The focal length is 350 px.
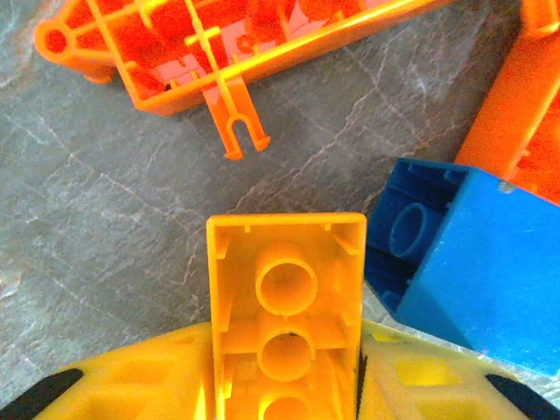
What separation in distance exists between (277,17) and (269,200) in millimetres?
42

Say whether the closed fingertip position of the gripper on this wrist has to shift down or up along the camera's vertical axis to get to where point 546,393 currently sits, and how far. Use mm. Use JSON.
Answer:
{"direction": "down", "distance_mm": 24}

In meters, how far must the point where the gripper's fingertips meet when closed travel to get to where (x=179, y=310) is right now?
0.029

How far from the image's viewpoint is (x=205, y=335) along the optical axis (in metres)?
0.082

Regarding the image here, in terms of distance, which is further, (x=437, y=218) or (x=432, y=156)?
(x=432, y=156)

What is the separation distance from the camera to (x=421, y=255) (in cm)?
7.0

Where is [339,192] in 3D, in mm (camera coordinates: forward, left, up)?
(91, -17, 5)

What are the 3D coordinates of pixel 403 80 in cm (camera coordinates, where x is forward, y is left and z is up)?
(8.7, -3.2, 3.3)

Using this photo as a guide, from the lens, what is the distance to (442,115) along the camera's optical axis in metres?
0.089

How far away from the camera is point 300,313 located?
0.267 feet

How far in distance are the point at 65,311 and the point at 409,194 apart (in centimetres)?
9.6

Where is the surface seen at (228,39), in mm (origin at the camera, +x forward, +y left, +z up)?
(78, 11, 39)

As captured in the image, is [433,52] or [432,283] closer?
[432,283]

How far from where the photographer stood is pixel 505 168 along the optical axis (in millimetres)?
72

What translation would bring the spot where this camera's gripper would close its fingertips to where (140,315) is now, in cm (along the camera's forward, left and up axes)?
(0.0, 3.8, 0.6)

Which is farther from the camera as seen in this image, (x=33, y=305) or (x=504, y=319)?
(x=33, y=305)

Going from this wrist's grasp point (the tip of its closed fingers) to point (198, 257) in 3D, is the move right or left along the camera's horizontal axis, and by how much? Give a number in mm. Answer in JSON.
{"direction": "left", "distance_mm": 22}

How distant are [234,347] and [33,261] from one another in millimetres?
58

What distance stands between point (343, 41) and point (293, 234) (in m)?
0.045

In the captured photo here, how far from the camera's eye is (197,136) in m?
0.086

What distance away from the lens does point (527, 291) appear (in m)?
0.066

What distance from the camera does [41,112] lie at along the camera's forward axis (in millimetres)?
82

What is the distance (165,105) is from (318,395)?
0.072 meters

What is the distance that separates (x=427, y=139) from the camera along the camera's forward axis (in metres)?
0.090

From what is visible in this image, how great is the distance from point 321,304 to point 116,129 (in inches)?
2.58
